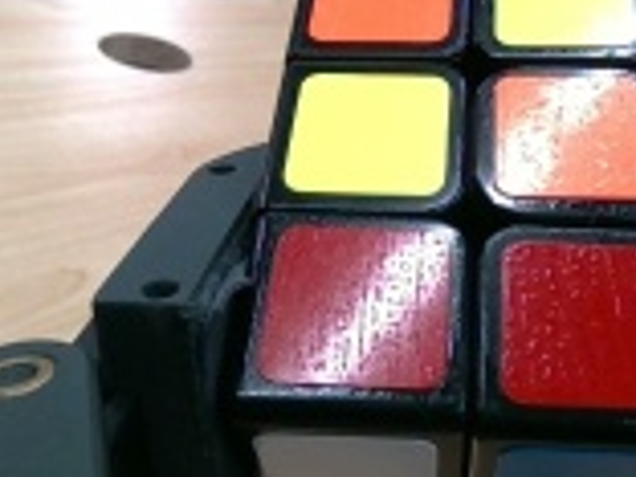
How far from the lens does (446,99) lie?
0.294ft

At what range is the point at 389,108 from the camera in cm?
9.0

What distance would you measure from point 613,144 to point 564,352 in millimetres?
23

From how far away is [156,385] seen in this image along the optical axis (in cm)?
7.7

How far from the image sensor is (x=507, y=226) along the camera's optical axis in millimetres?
83

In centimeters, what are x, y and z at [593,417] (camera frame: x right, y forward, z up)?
(2.3, 7.1, -1.5)

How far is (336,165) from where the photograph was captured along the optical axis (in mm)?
88

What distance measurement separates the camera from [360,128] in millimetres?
90

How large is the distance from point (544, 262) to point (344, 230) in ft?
0.062

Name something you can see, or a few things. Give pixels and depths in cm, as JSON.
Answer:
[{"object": "cube", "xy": [576, 258], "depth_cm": 7.8}]

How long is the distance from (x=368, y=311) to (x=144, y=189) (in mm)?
310

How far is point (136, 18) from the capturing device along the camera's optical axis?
537 mm

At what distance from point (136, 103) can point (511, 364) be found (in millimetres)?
389

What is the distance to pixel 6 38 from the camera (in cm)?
46.7

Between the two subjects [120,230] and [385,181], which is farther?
[120,230]

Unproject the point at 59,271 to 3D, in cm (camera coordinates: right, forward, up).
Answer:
(-8.6, 32.1, -1.1)

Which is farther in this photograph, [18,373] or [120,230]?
[120,230]
